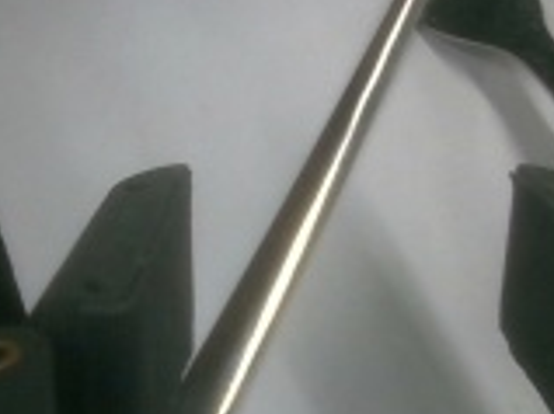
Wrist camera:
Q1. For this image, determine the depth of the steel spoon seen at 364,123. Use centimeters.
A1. Its depth is about 15.1 centimeters.

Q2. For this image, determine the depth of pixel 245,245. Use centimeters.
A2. Its depth is about 14.4 centimeters.

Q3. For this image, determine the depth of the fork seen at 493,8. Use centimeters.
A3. Its depth is about 15.4 centimeters.

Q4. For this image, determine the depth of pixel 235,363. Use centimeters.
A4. Its depth is about 13.6 centimeters.

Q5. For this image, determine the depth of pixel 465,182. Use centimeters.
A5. Its depth is about 14.4 centimeters.

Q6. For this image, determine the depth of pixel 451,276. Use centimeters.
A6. Its depth is about 13.8 centimeters.

